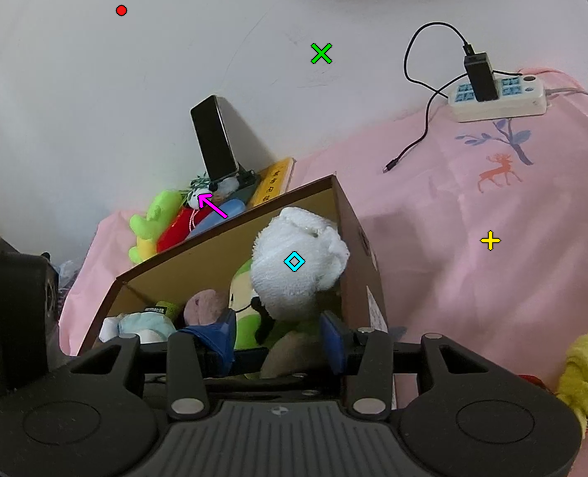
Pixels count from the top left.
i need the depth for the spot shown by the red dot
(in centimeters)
Roughly 41.4 cm.
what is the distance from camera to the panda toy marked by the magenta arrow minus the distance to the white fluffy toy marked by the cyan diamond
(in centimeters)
by 39.2 cm
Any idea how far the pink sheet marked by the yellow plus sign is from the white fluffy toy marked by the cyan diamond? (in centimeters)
The distance is about 18.9 cm.
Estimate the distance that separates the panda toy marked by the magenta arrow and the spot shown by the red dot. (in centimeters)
Around 43.7 cm, point to point.
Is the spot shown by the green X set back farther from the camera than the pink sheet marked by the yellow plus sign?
Yes
